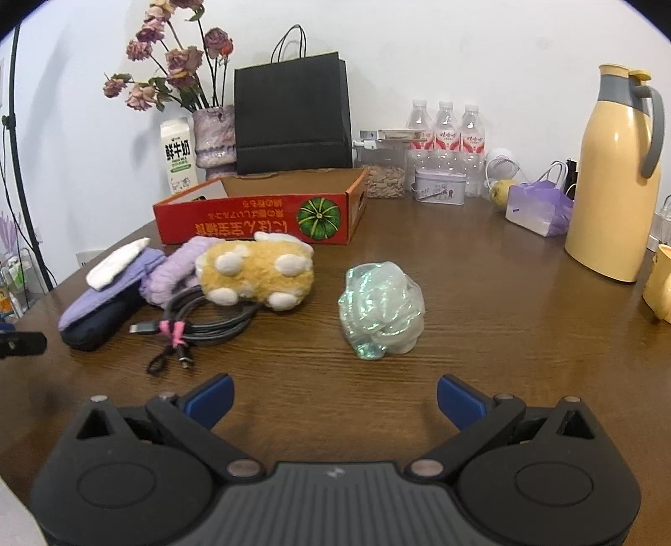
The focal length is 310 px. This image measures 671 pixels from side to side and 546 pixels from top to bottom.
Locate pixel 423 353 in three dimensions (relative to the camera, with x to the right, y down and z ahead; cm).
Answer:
(6.6, 3.9, 22.9)

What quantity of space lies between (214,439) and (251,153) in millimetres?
695

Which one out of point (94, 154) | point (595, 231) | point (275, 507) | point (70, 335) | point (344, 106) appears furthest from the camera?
point (94, 154)

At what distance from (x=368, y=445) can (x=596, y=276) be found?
393 mm

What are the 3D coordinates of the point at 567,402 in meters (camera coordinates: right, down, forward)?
(0.071, 0.031, 0.074)

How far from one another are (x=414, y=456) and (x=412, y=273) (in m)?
0.221

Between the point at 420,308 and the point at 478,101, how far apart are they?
2.175 feet

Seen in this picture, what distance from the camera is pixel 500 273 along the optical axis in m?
0.331

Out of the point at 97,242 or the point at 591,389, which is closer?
the point at 591,389

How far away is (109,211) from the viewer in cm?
88.4

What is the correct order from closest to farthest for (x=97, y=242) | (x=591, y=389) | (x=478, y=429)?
1. (x=478, y=429)
2. (x=591, y=389)
3. (x=97, y=242)

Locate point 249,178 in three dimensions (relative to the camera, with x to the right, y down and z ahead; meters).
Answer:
(-0.187, -0.262, 0.608)

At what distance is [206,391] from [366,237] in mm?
364

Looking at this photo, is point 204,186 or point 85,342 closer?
point 85,342

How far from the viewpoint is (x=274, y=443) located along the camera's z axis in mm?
168

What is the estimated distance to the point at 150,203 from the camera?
850 mm

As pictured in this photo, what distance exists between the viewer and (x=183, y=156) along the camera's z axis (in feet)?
1.994

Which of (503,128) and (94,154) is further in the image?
(94,154)

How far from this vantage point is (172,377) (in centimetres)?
21.4

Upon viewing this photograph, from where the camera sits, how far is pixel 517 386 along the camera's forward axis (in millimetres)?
191

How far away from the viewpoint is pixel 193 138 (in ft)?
2.032

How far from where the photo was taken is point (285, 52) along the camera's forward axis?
1.885 ft

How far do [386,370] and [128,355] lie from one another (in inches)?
8.91
